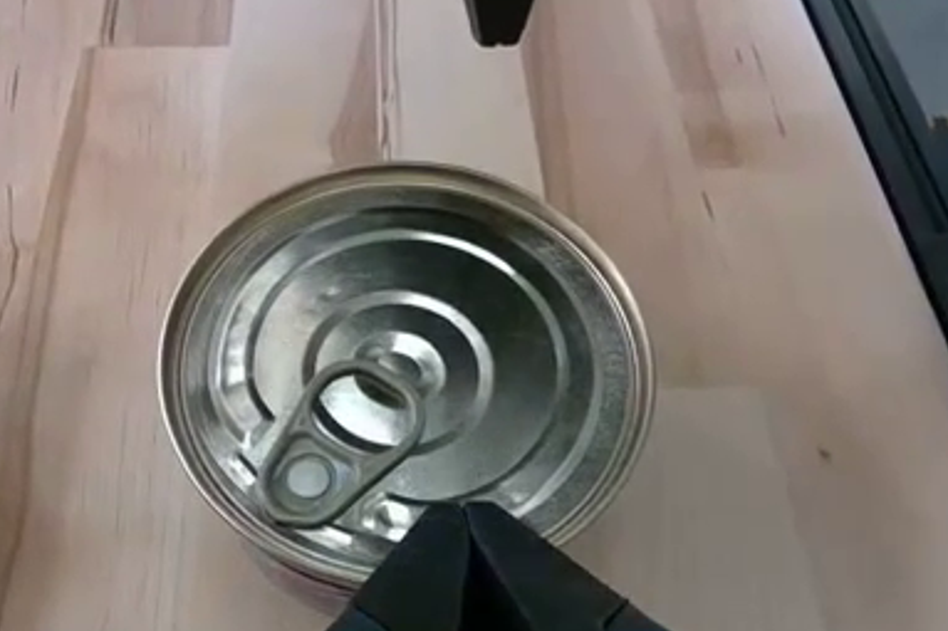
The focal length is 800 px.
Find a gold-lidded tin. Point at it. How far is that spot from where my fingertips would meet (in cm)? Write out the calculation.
Where the fingertips would meet: pixel (470, 542), depth ≈ 11.0 cm
Gold-lidded tin: pixel (409, 367), depth ≈ 13.8 cm
Ahead = object depth - fingertip depth = 13.8 - 11.0 = 2.8 cm
Right of the fingertips ≈ -0.8 cm
Down from the fingertips ≈ -2.5 cm
Distance = √(ahead² + right² + down²) = √(2.8² + (-0.8)² + (-2.5)²) = 3.8 cm
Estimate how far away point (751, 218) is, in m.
0.213
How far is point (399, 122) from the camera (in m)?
0.227
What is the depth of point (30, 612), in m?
0.159
